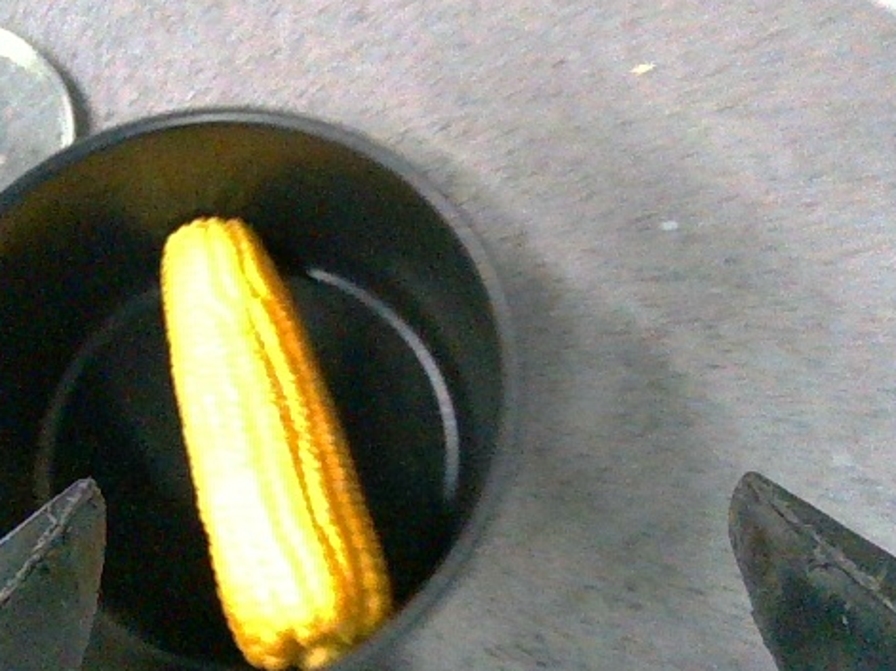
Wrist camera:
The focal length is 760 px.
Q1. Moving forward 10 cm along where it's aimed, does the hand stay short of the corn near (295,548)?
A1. no

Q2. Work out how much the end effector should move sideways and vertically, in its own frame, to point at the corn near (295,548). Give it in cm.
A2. left 2.4 cm, down 8.5 cm

